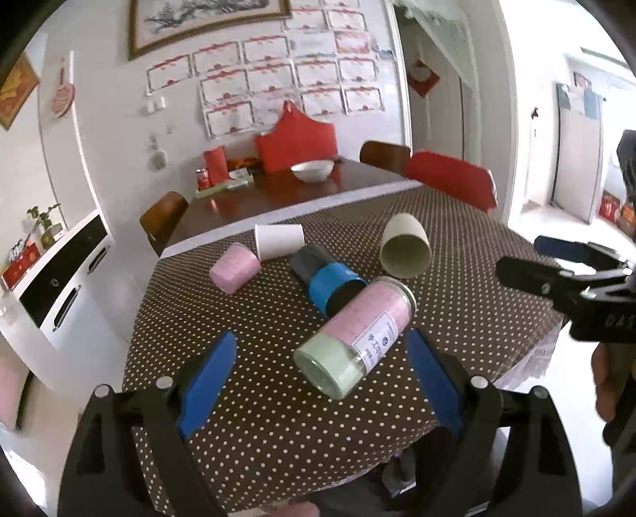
(1) Check which of the surface at (x=437, y=173) and the surface at (x=460, y=294) is farther from the camera.
Solution: the surface at (x=437, y=173)
(2) Tell me how far into the scene the surface at (x=162, y=136) sits, measured from the camera.
Solution: 40.5 inches
(3) Given the surface at (x=507, y=212) and the surface at (x=412, y=438), return the one closer to the camera.
Solution: the surface at (x=412, y=438)
(4) Does the surface at (x=161, y=221) or the surface at (x=110, y=262) sit farther from the camera?
Solution: the surface at (x=110, y=262)
(5) What's the length of the vector from the surface at (x=412, y=438) to the surface at (x=161, y=221)?
Solution: 40.4 inches
(6) How far is the surface at (x=437, y=173) away from the surface at (x=110, y=262)?
Solution: 70.9 inches
